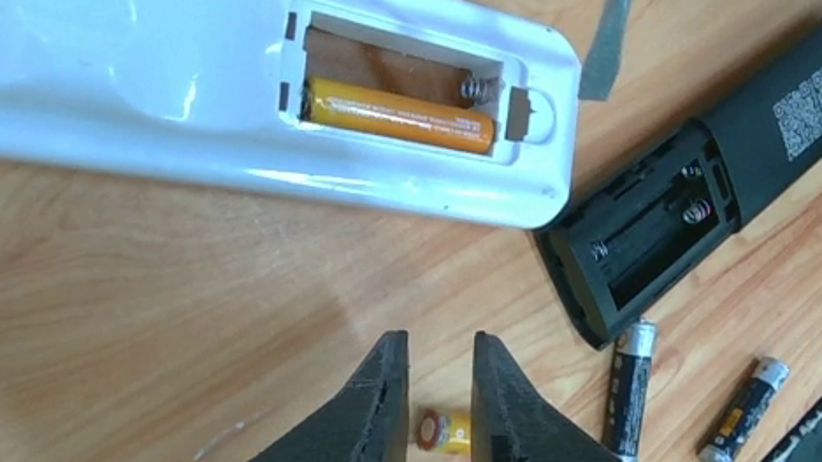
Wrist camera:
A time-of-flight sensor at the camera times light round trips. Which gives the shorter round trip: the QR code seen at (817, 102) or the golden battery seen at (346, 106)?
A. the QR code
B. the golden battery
B. the golden battery
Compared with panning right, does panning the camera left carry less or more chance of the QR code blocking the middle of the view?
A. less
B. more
A. less
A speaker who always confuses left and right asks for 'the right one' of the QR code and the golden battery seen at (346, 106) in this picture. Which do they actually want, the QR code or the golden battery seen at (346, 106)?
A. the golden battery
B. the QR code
A. the golden battery
